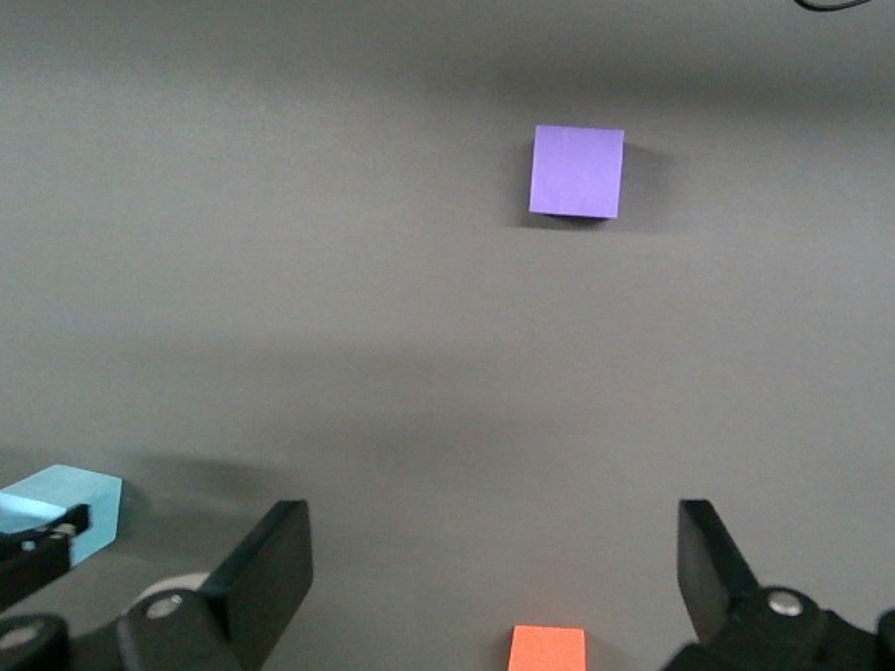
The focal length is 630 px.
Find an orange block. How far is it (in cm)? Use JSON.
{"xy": [547, 657], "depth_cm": 50.6}
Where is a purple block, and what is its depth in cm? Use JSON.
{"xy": [576, 170], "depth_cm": 43.6}
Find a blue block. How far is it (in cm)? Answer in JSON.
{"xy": [99, 509], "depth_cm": 53.0}
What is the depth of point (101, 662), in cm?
10.1
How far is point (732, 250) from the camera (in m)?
0.491
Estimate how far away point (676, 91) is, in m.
0.480
